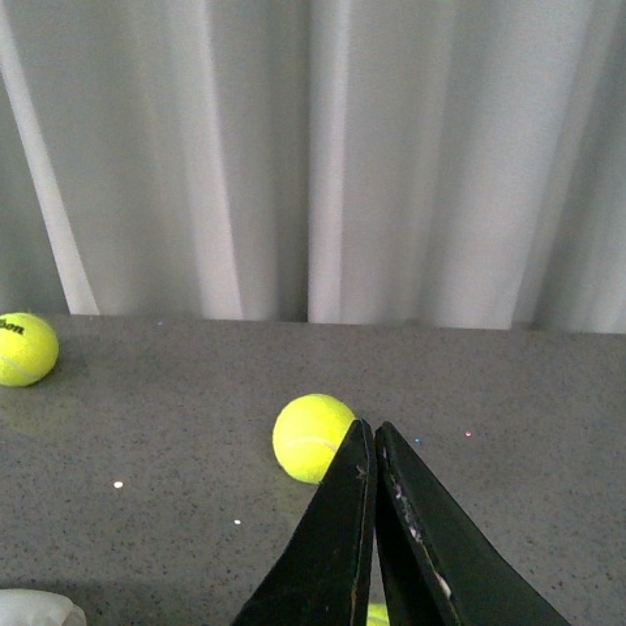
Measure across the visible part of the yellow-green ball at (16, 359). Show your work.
True size ≈ 6.7 cm
Opposite edges: (16, 313), (16, 385)
Size in the image = 385 - 313 = 72 px
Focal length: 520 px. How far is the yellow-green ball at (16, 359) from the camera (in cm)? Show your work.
Distance from the camera = focal length × true size / size in the image = 520 × 6.7 / 72 = 48.4 cm
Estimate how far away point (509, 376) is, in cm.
53.1
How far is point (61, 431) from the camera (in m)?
0.452
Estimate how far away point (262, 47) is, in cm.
45.5
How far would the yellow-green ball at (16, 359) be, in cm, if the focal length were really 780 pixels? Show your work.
Distance from the camera = focal length × true size / size in the image = 780 × 6.7 / 72 = 72.6 cm
